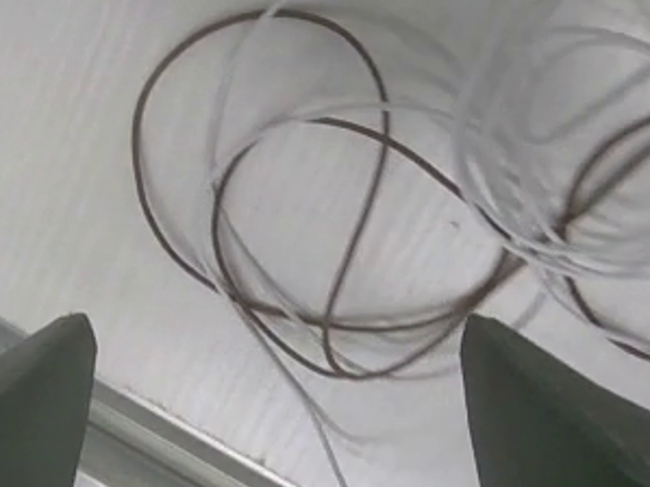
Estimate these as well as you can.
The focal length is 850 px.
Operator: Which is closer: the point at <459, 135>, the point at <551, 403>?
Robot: point at <551, 403>
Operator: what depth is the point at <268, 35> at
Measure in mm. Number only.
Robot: 218
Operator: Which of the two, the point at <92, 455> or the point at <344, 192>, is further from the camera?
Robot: point at <92, 455>
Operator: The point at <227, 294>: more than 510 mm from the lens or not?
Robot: No.
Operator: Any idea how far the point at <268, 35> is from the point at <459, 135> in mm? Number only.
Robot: 55
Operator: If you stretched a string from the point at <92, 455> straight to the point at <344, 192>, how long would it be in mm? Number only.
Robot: 132
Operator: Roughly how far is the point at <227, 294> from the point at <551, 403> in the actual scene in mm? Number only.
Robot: 157
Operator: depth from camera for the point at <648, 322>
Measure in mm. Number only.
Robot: 229
